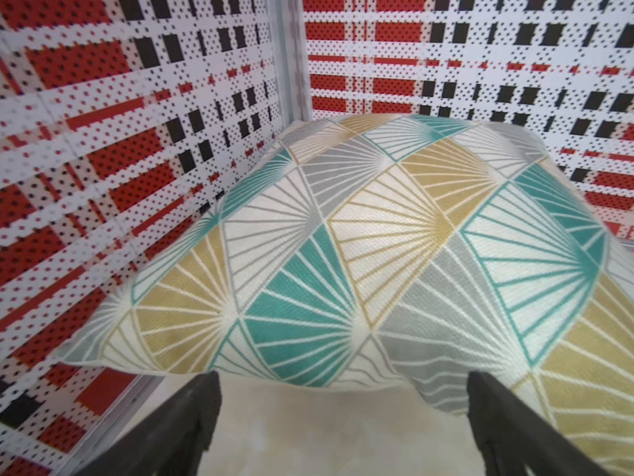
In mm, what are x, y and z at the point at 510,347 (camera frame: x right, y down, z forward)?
(98, 52, 128)

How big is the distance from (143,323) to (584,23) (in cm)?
53.9

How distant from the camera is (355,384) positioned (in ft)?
0.529

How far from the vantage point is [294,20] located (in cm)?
41.5

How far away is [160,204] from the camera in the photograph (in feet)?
1.028

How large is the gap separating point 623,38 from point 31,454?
28.62 inches

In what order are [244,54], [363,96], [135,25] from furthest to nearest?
[363,96]
[244,54]
[135,25]

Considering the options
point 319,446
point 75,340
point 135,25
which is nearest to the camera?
point 75,340

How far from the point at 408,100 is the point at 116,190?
0.411m

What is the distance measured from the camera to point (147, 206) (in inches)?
11.80

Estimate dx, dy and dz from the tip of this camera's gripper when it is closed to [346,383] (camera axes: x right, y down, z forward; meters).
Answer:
(0.009, 0.032, 0.065)

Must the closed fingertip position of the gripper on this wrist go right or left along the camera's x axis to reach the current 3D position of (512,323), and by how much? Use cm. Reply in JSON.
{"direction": "right", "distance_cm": 9.2}

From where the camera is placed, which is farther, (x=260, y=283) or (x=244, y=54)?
(x=244, y=54)

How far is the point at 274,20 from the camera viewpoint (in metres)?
0.404

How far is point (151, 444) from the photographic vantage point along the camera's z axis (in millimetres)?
71

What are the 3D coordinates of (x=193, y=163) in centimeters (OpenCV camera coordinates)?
(-14.8, -8.6, 34.0)

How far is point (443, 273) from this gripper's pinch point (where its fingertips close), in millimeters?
83

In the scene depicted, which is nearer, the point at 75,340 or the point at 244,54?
the point at 75,340

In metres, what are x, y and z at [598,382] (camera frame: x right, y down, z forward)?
(0.136, 0.066, 0.117)

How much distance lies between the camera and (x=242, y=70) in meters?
0.380

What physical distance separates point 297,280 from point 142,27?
0.267 metres

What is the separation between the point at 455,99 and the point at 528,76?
0.307ft

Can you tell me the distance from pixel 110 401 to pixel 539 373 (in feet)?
1.262

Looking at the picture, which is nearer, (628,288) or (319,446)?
(628,288)

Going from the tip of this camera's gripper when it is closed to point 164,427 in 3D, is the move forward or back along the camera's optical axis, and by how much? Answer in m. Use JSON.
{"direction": "back", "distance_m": 0.020}

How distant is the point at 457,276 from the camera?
140 millimetres

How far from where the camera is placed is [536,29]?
0.312 meters
